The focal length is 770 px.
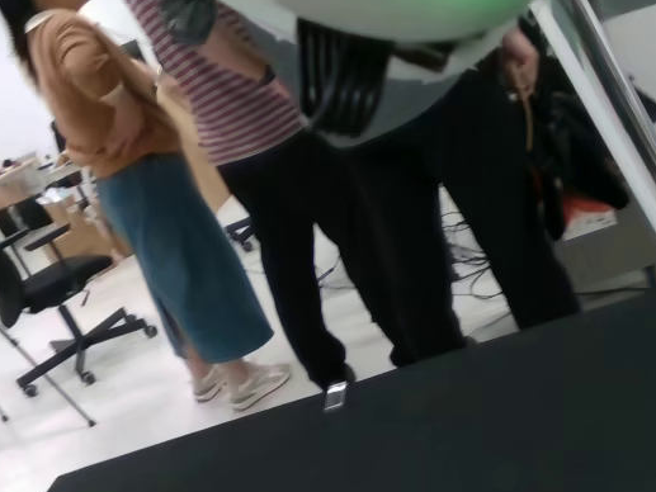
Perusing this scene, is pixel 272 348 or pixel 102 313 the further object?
pixel 102 313

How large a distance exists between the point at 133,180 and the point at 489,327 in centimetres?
117.1

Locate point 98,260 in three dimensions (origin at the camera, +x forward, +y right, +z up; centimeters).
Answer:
(354.6, -104.9, -6.7)

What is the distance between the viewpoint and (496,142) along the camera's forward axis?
4.840 feet

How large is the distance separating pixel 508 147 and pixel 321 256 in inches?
92.08

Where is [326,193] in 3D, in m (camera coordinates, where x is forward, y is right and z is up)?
(1.922, -0.003, 0.131)

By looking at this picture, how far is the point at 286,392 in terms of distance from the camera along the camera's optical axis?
2580 millimetres

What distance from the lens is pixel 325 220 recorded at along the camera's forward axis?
1967 millimetres

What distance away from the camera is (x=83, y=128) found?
2.08 metres

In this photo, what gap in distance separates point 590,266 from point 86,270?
2254 millimetres

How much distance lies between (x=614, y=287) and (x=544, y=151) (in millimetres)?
761

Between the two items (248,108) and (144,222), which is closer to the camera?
(248,108)

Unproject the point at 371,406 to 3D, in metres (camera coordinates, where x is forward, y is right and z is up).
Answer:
(0.736, 0.041, -0.154)

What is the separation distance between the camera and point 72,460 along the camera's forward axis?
2.77 m

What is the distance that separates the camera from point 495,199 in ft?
5.00

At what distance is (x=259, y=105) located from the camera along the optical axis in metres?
1.78

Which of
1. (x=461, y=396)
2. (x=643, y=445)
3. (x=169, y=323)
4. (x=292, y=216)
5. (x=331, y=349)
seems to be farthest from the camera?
(x=169, y=323)

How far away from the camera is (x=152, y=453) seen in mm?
836

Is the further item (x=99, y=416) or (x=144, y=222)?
(x=99, y=416)

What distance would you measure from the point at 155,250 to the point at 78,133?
1.376 feet

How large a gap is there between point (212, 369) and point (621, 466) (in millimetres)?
2316

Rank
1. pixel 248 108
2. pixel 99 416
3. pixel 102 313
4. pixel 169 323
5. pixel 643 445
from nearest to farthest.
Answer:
pixel 643 445, pixel 248 108, pixel 169 323, pixel 99 416, pixel 102 313

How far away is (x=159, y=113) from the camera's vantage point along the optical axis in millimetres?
2264
